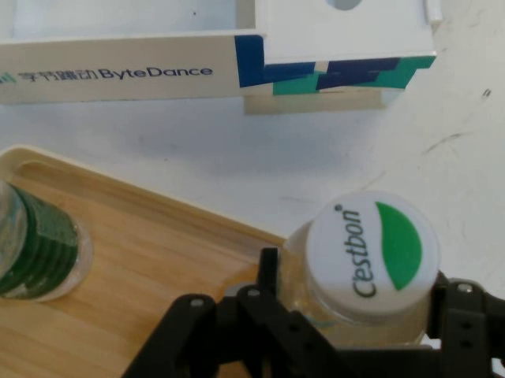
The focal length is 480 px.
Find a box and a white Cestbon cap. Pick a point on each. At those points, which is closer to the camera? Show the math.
Box: pixel (69, 50), depth ≈ 28.8 cm
White Cestbon cap: pixel (372, 246), depth ≈ 14.2 cm
Compare the depths: 14.2 < 28.8
Closer to the camera: white Cestbon cap
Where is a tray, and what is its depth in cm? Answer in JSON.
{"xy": [163, 248], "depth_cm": 32.3}
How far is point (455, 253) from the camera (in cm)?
31.8
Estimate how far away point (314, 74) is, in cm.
30.3
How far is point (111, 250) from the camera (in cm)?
32.5
